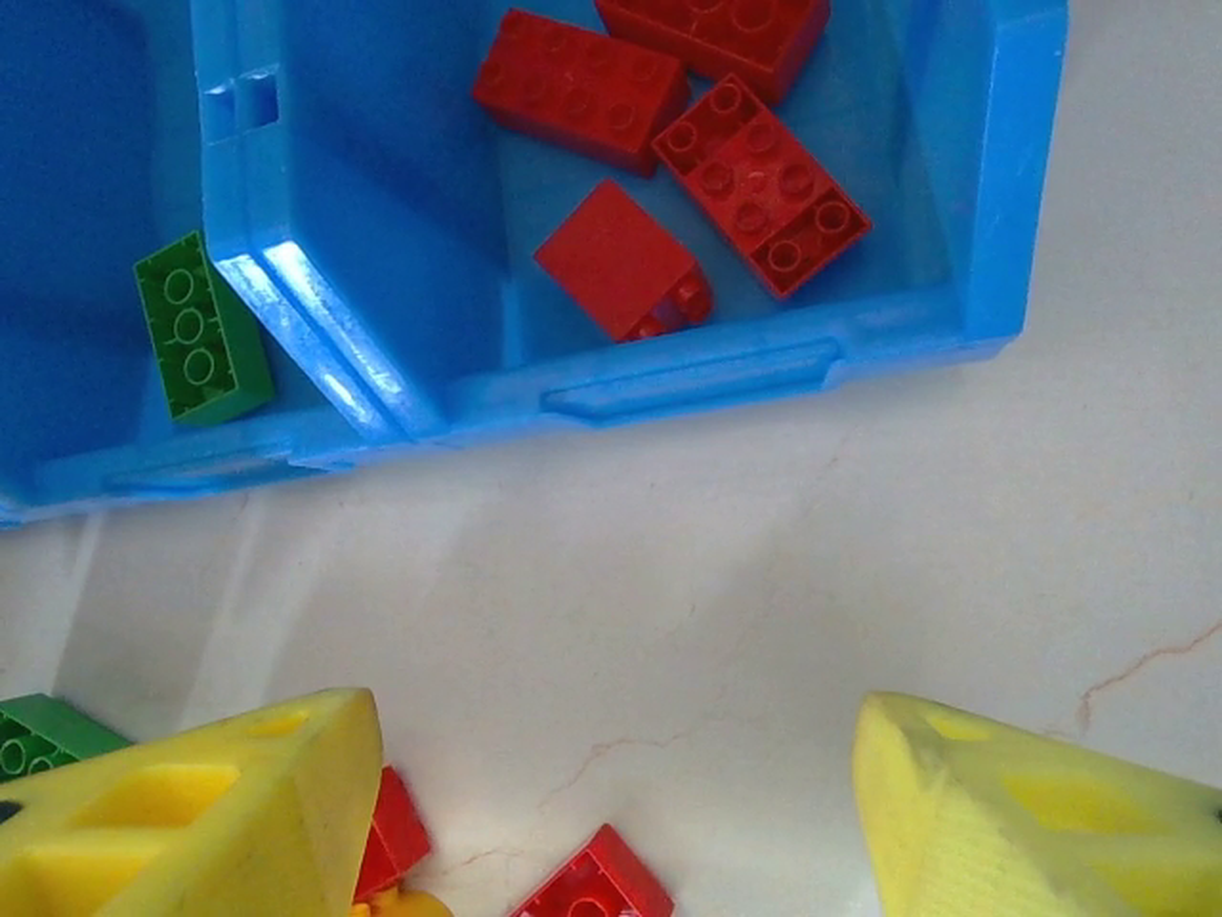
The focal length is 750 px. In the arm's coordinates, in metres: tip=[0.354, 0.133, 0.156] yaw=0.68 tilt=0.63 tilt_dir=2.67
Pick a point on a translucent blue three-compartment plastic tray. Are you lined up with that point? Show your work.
Translucent blue three-compartment plastic tray: pixel (993, 191)
Spot straight below the gripper: (745, 614)
Gap right in the picture: about 0.056 m
Gap up in the picture: about 0.086 m
Picture right, in the arm's axes = (cos(yaw), sin(yaw)) = (cos(0.68), sin(0.68)) = (0.778, 0.629)
Picture up, in the arm's axes = (-sin(yaw), cos(yaw)) = (-0.629, 0.778)
Move = gap right * picture right + gap up * picture up = 0.056 * (0.778, 0.629) + 0.086 * (-0.629, 0.778) = (-0.011, 0.102) m
Goal = tip + move = (0.354, 0.133) + (-0.011, 0.102) = (0.343, 0.235) m
Length of the move = sqrt((-0.011)^2 + 0.102^2) = 0.103 m
Lined up (within 0.02 m)? 0.103 >= 0.02, so no
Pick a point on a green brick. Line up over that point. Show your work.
Green brick: pixel (201, 325)
Spot straight below the gripper: (745, 614)
Gap right in the picture: about -0.189 m
Gap up in the picture: about 0.097 m
Picture right, in the arm's axes = (cos(yaw), sin(yaw)) = (cos(0.68), sin(0.68)) = (0.778, 0.629)
Picture up, in the arm's axes = (-sin(yaw), cos(yaw)) = (-0.629, 0.778)
Move = gap right * picture right + gap up * picture up = -0.189 * (0.778, 0.629) + 0.097 * (-0.629, 0.778) = (-0.208, -0.043) m
Goal = tip + move = (0.354, 0.133) + (-0.208, -0.043) = (0.146, 0.090) m
Length of the move = sqrt((-0.208)^2 + (-0.043)^2) = 0.212 m
Lined up before moving (within 0.02 m)? 0.212 >= 0.02, so no
